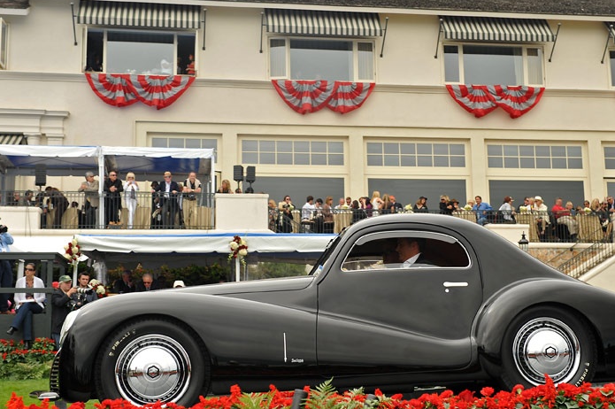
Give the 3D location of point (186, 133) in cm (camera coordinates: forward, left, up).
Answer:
(3106, 469, 276)

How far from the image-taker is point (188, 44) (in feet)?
106

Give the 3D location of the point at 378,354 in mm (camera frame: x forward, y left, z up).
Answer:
(6600, -586, -1242)

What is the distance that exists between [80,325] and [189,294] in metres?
0.92

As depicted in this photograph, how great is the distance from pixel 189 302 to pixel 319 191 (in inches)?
988

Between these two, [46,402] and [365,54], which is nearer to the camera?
[46,402]

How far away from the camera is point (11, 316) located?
1593 cm

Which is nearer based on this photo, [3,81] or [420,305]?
[420,305]

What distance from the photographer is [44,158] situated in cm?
2498

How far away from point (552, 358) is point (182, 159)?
2093 cm

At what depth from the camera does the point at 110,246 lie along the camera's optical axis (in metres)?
18.3

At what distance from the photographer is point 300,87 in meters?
31.6

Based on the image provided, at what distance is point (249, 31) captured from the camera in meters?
32.5

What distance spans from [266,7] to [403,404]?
28.3 metres

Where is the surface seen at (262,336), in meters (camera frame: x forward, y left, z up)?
(6.54, 0.37, -1.08)

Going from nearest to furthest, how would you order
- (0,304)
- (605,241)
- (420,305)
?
(420,305) → (0,304) → (605,241)

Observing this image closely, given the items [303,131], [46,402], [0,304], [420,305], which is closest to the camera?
[46,402]

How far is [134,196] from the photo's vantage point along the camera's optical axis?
24.3m

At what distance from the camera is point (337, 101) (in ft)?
104

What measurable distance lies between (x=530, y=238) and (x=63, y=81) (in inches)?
715

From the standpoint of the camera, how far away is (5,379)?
1343cm

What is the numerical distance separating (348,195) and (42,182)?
12.0m

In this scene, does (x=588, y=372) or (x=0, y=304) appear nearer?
(x=588, y=372)
